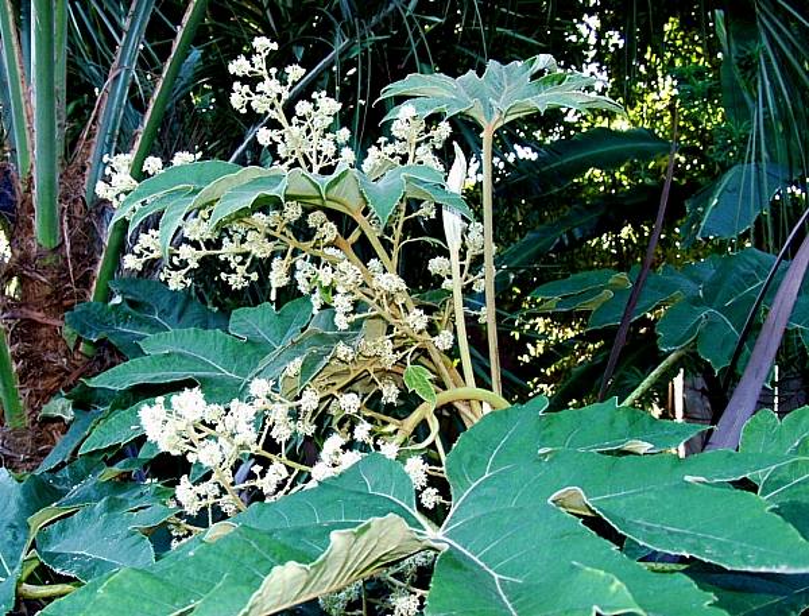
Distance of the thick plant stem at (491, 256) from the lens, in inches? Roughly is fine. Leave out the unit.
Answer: 61
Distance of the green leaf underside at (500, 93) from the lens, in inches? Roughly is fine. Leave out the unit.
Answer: 64
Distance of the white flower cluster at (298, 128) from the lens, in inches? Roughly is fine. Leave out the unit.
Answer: 61
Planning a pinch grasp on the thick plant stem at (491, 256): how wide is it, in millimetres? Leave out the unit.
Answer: 12
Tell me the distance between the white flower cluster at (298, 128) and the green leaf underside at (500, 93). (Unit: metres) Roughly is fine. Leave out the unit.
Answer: 0.26
